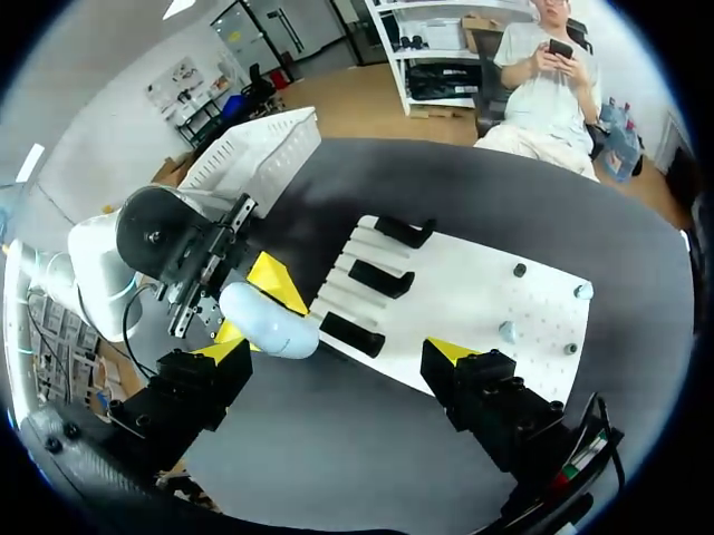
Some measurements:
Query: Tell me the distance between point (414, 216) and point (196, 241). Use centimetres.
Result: ~23.8 cm
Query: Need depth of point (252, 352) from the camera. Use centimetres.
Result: ~26.9 cm
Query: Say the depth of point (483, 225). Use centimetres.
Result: ~23.8 cm
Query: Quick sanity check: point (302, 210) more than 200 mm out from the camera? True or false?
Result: True
